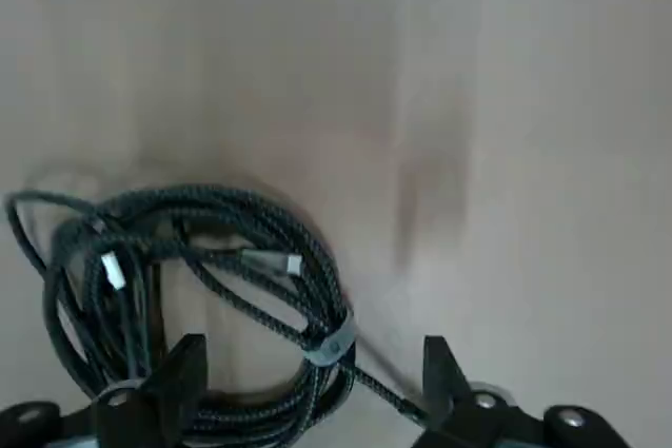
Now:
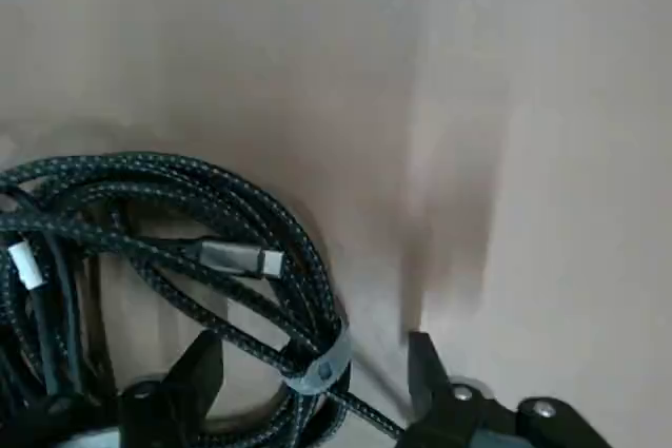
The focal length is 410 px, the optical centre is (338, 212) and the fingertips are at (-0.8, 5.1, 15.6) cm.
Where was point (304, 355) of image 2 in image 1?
[319, 333]
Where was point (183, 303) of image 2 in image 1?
[226, 295]
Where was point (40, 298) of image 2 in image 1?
[124, 295]
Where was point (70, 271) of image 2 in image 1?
[144, 273]
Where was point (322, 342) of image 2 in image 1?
[332, 324]
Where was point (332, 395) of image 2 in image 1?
[341, 366]
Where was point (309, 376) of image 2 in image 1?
[322, 350]
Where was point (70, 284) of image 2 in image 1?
[144, 283]
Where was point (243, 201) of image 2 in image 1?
[270, 220]
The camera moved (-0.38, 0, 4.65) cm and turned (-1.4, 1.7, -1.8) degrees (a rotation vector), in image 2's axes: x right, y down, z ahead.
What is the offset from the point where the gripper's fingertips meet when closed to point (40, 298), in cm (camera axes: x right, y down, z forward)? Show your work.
In image 1: (124, 295)
Lens distortion: small
Corrected for the turn = (124, 295) rotated by (1.4, -1.7, 1.8) degrees = (107, 279)
Disparity in x = 107 - 40 = 67 px
Pixels from centre = 107 - 338 = -231 px
Depth = (focal length * move right - pixels from centre * move ahead) / disparity = (410 * (-0.38) - (-231) * 4.65) / 67 = (-155.8 - (-1074.15)) / 67 = 918.35 / 67 = 13.7 cm
Right of the camera = (x - centre x) * depth / focal length = (40 - 338) * 13.7 / 410 = -10.0 cm
Down from the camera = (y - centre y) * depth / focal length = (298 - 212) * 13.7 / 410 = 2.9 cm
Offset = (right, down, depth) - fingertips = (-10.0, 2.9, 13.7) - (-0.8, 5.1, 15.6) = (-9.2, -2.2, -1.9) cm
Would the fingertips close on that exact spot? no
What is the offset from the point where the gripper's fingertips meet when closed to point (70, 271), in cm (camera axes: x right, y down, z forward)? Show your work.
In image 1: (144, 273)
Lens distortion: small
Corrected for the turn = (144, 273) rotated by (1.4, -1.7, 1.8) degrees = (128, 257)
Disparity in x = 128 - 70 = 58 px
Pixels from centre = 128 - 338 = -210 px
Depth = (focal length * move right - pixels from centre * move ahead) / disparity = (410 * (-0.38) - (-210) * 4.65) / 58 = (-155.8 - (-976.5)) / 58 = 820.7 / 58 = 14.2 cm
Right of the camera = (x - centre x) * depth / focal length = (70 - 338) * 14.2 / 410 = -9.3 cm
Down from the camera = (y - centre y) * depth / focal length = (271 - 212) * 14.2 / 410 = 2.0 cm
Offset = (right, down, depth) - fingertips = (-9.3, 2.0, 14.2) - (-0.8, 5.1, 15.6) = (-8.5, -3.1, -1.4) cm
Would the fingertips close on that exact spot? no
